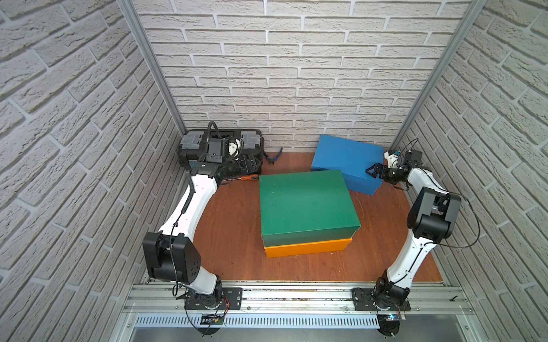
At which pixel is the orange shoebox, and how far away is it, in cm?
(271, 251), 78.3 cm
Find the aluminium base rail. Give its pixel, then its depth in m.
(286, 297), 0.772 m
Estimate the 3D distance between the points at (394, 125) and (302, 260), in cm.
86.3
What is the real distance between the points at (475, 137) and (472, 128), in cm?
3.5
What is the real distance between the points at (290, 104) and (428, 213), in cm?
74.4
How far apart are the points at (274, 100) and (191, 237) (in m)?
0.77
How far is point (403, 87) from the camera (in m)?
0.96
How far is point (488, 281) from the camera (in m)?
0.68
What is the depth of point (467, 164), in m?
0.74
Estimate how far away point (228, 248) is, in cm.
87.9
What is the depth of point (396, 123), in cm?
111.2
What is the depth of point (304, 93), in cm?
98.5
